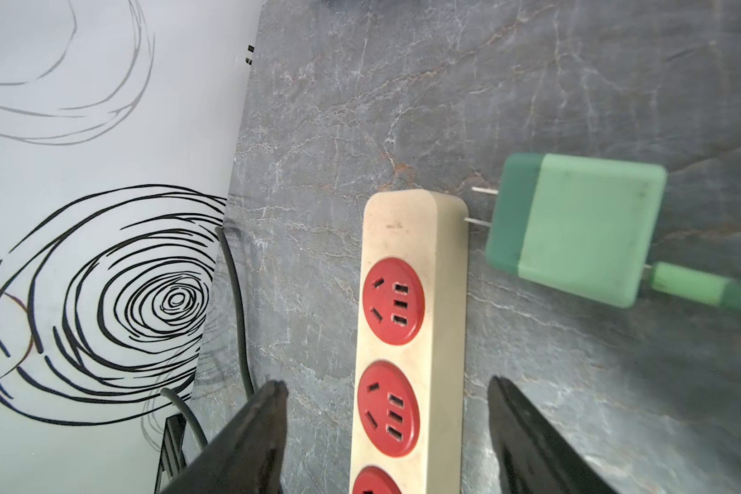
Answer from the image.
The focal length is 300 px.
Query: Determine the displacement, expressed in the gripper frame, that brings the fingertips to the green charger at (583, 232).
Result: Right 6.0 cm, then up 4.3 cm, then forward 2.1 cm
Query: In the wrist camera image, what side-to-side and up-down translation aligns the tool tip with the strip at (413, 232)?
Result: Right 1.0 cm, then up 2.4 cm
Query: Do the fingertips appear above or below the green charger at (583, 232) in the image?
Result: Below
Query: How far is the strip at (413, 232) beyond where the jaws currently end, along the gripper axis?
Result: 5.6 cm
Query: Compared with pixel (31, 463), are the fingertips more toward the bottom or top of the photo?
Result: Top
